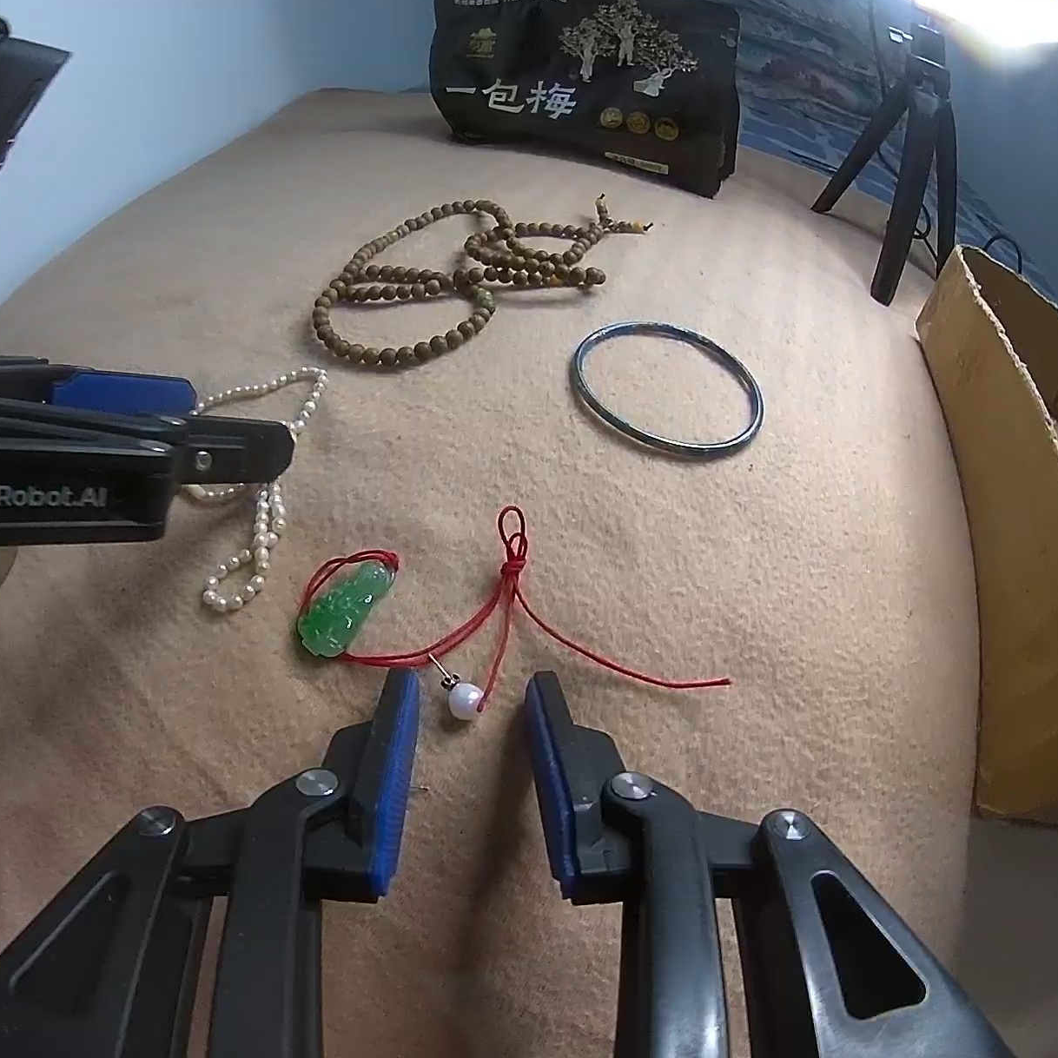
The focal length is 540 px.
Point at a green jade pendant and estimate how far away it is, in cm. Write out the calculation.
Position in the image: (336, 615)
Edge pixels: (308, 650), (381, 564)
Span in pixels = sqrt((381 - 308)**2 + (650 - 564)**2) = 113 px
True span ~ 3.0 cm
Distance = focal length * true span / span in pixels = 540 * 3.0 / 113 = 14.3 cm
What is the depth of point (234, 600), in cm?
14.1
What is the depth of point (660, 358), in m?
0.182
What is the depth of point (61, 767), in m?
0.118
